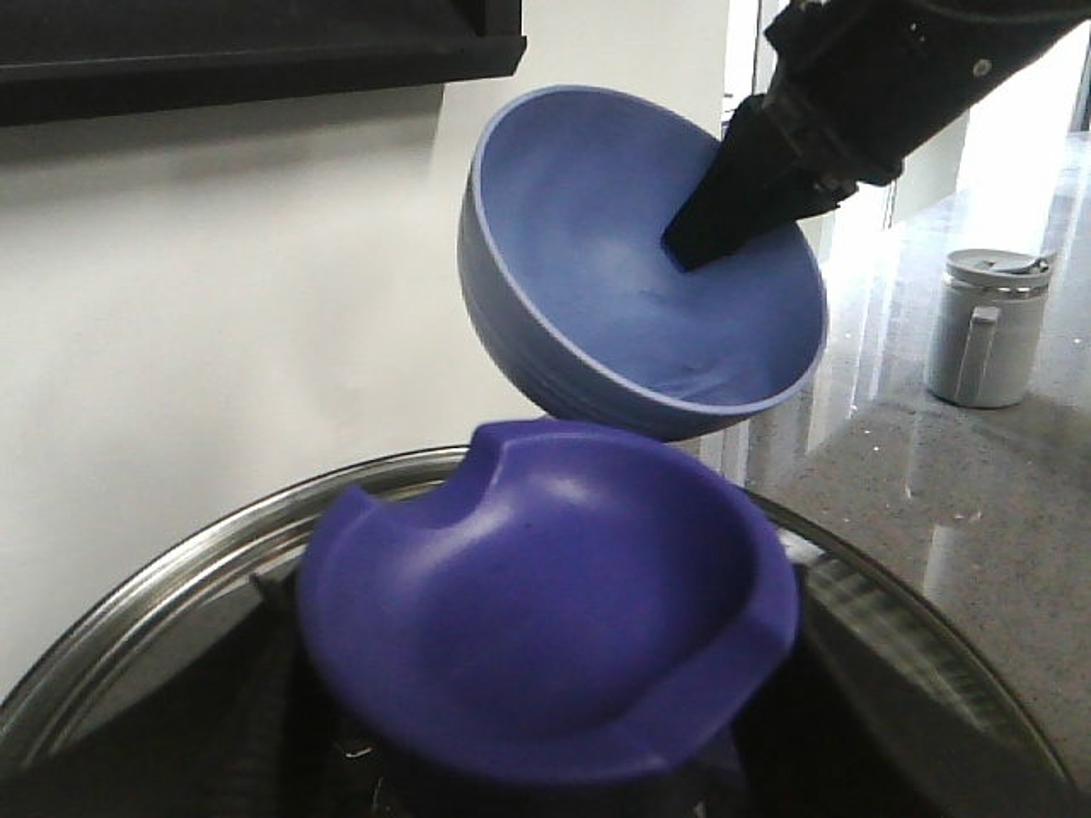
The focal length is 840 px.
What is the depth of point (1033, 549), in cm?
56.9
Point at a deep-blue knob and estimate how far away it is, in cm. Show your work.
Pixel: (546, 621)
Opposite edges: (349, 710), (760, 512)
Span in the image = sqrt((760 - 349)^2 + (710 - 512)^2) = 456 px
Physical span: about 4.8 cm
Distance from the camera = focal length * physical span / span in the image = 840 * 4.8 / 456 = 8.8 cm
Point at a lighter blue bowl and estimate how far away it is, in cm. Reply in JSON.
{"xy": [641, 254], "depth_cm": 35.3}
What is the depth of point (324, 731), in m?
0.088
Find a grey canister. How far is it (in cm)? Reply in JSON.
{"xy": [989, 322], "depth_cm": 70.5}
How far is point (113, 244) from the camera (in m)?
0.427
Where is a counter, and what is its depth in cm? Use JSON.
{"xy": [955, 512], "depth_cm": 61.0}
